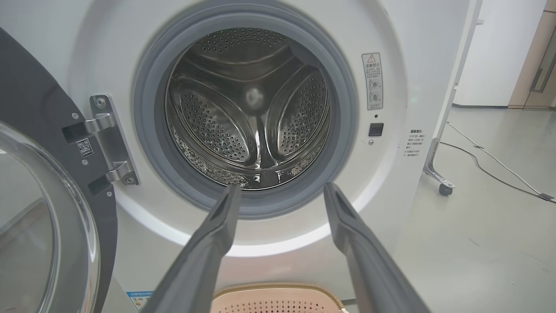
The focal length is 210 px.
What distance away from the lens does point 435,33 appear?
270 mm

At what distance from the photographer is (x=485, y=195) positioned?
972 mm

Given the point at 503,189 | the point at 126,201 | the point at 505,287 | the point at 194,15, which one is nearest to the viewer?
the point at 194,15

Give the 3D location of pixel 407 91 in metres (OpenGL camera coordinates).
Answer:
(0.187, 0.109, -0.304)

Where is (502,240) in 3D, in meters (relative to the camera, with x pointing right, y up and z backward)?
(0.818, -0.269, -0.730)

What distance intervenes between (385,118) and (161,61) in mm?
328

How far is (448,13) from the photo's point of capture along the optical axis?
26.0 centimetres

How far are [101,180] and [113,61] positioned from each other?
15.9 centimetres

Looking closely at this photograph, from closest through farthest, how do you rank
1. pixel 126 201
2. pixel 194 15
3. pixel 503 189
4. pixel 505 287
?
pixel 194 15 → pixel 126 201 → pixel 505 287 → pixel 503 189

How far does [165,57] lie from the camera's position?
269mm

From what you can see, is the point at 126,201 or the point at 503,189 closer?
the point at 126,201

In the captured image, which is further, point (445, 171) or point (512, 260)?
point (445, 171)

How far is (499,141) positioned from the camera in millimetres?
1594

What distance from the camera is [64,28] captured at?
0.767 feet

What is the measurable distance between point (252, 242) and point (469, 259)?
74.0 centimetres

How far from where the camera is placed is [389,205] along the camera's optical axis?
0.396 metres

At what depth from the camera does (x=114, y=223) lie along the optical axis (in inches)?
11.81

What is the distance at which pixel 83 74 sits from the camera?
265 millimetres

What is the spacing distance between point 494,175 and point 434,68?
131.2 centimetres

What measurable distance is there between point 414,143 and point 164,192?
42.6 centimetres

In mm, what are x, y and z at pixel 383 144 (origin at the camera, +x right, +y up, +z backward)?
(170, 35, -343)

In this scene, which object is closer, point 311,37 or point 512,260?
point 311,37

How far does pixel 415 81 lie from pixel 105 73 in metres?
0.426
